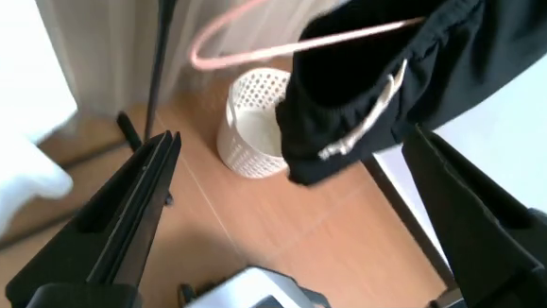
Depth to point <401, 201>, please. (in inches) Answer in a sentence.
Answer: Along the camera's viewing axis, point <401, 201> is 61.9 inches out.
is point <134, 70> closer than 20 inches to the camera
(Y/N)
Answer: N.
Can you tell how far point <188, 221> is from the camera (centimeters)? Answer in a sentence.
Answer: Along the camera's viewing axis, point <188, 221> is 116.5 centimeters out.
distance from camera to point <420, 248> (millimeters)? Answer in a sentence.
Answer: The distance between the lens and point <420, 248> is 1575 millimeters.
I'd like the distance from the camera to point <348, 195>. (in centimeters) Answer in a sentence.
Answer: Point <348, 195> appears at a camera distance of 151.6 centimeters.
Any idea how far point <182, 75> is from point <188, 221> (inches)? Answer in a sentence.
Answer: Taking depth into account, point <182, 75> and point <188, 221> are 22.3 inches apart.
